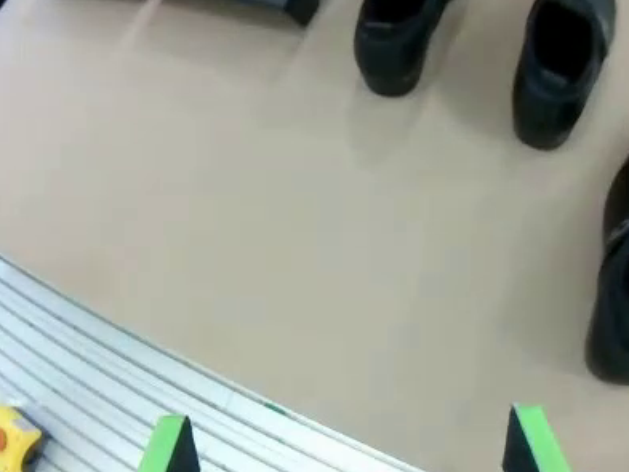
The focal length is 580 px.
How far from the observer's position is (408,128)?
530 mm

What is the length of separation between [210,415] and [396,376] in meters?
0.26

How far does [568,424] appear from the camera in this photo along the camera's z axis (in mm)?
432

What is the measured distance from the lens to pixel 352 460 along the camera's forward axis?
591mm

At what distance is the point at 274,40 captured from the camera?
0.58 meters

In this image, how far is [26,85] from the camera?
0.64 metres

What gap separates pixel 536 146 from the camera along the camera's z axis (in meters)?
0.49

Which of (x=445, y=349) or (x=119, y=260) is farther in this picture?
(x=119, y=260)

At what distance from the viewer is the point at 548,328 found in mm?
457

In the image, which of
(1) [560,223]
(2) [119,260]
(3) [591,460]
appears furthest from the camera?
(2) [119,260]

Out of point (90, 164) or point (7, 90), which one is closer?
point (90, 164)

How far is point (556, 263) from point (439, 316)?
0.11 metres

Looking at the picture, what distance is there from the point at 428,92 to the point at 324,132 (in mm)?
107

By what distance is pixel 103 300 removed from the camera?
54.2 centimetres

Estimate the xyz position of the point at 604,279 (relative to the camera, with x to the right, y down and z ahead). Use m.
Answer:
(0.218, 0.032, 0.400)

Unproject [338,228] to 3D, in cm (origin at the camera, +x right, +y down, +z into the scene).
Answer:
(2.1, -0.7, 51.6)

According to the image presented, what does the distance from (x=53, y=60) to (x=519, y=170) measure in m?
0.55

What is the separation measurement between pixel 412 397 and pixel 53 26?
1.997 feet

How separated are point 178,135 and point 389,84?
21.7 centimetres

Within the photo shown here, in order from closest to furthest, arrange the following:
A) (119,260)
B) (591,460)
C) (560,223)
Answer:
(591,460), (560,223), (119,260)

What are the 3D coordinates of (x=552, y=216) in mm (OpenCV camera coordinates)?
(209, -18, 482)

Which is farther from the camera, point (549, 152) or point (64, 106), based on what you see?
point (64, 106)

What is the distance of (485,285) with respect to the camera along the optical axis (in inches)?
18.82
